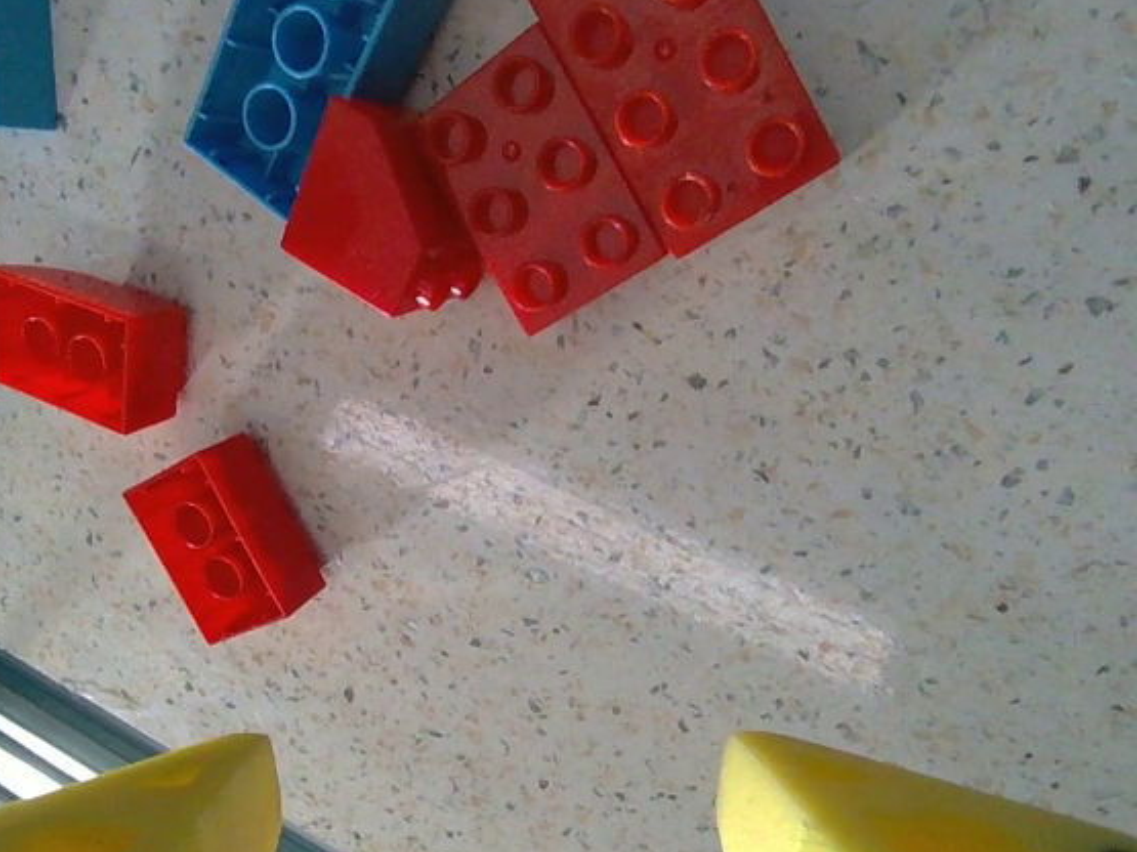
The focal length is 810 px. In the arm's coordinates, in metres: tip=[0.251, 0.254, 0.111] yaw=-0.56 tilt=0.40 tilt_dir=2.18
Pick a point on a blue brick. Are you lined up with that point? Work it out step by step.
Blue brick: at (302, 68)
Going straight down, the gripper lands at: (654, 499)
Error right in the image: about -0.070 m
Error up in the image: about 0.092 m
Image right, in the arm's axes = (cos(yaw), sin(yaw)) = (cos(-0.56), sin(-0.56)) = (0.847, -0.531)
Image up, in the arm's axes = (-sin(yaw), cos(yaw)) = (0.531, 0.847)
Move = error right * image right + error up * image up = -0.070 * (0.847, -0.531) + 0.092 * (0.531, 0.847) = (-0.010, 0.115) m
New position = tip + move = (0.251, 0.254) + (-0.010, 0.115) = (0.241, 0.369) m
Distance to move = sqrt((-0.010)^2 + 0.115^2) = 0.115 m
Lined up (within 0.02 m)? 0.115 >= 0.02, so no
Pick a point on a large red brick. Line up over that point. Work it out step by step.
Large red brick: at (615, 140)
Going straight down, the gripper lands at: (654, 499)
Error right in the image: about -0.006 m
Error up in the image: about 0.075 m
Image right, in the arm's axes = (cos(yaw), sin(yaw)) = (cos(-0.56), sin(-0.56)) = (0.847, -0.531)
Image up, in the arm's axes = (-sin(yaw), cos(yaw)) = (0.531, 0.847)
Move = error right * image right + error up * image up = -0.006 * (0.847, -0.531) + 0.075 * (0.531, 0.847) = (0.035, 0.067) m
New position = tip + move = (0.251, 0.254) + (0.035, 0.067) = (0.286, 0.321) m
Distance to move = sqrt(0.035^2 + 0.067^2) = 0.076 m
Lined up before moving (within 0.02 m)? 0.076 >= 0.02, so no
